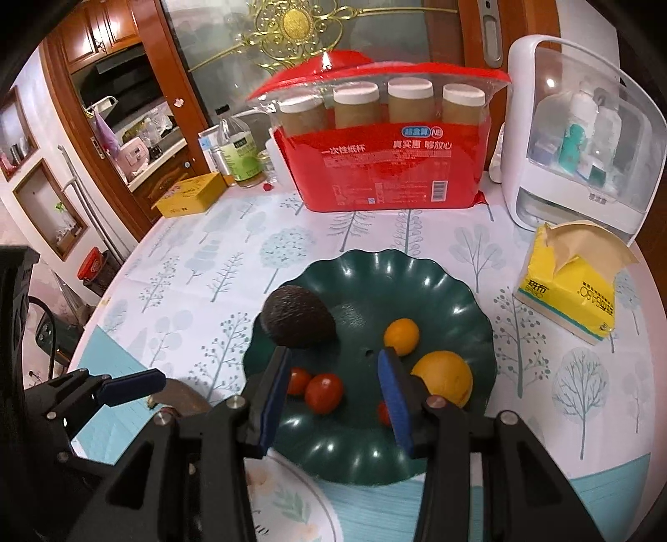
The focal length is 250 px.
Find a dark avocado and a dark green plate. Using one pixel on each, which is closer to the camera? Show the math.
Dark avocado: pixel (295, 317), depth ≈ 22.4 cm
Dark green plate: pixel (367, 290), depth ≈ 27.9 cm
Compare the depths: 22.4 < 27.9
Closer: dark avocado
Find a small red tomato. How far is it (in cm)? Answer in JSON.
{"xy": [325, 388], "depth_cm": 20.0}
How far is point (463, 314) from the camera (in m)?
0.225
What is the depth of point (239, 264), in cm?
36.3
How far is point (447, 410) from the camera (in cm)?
7.1
